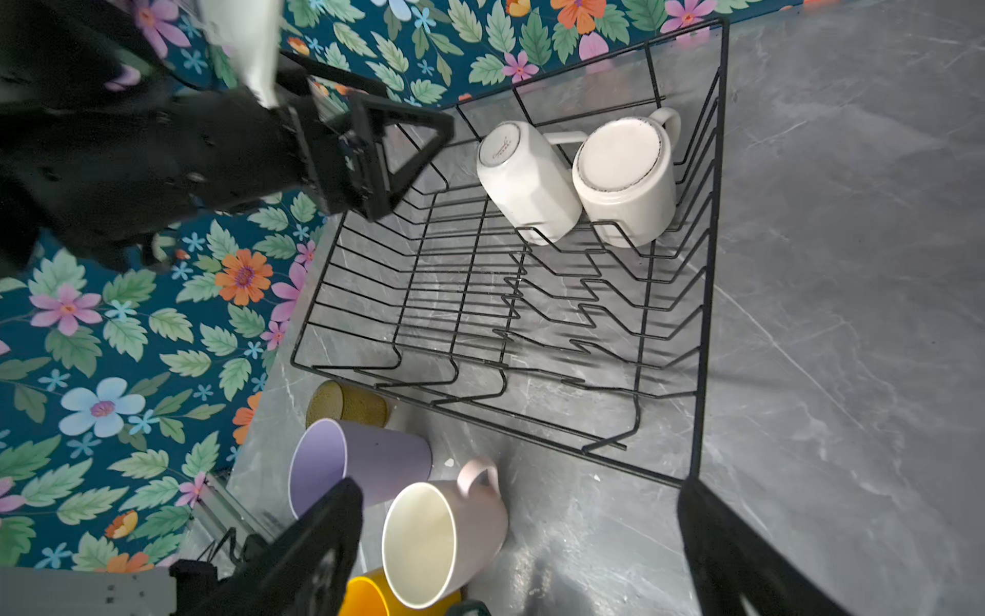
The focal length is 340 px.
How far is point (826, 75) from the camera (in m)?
0.331
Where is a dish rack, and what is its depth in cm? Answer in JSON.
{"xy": [549, 343], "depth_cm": 38.9}
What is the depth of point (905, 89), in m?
0.296
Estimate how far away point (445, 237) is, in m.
0.533
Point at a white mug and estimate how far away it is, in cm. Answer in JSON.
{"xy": [422, 535], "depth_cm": 32.7}
